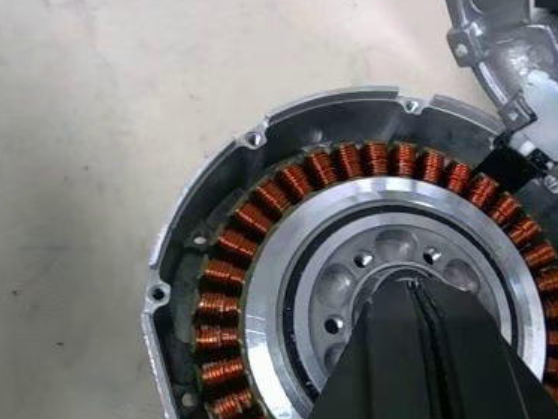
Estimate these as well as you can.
the grey motor housing seen at (195, 323) observed depth: 4.3 inches
pixel (527, 177) depth estimate: 4.9 inches
sensor-to-pixel (84, 268) distance: 5.1 inches
pixel (277, 262) distance from viewpoint: 4.4 inches
distance camera to pixel (467, 45): 4.6 inches
depth to pixel (187, 163): 5.6 inches
direct distance pixel (467, 45)–the grey motor housing seen at (195, 323): 3.0 inches
pixel (21, 45) z-depth: 5.8 inches
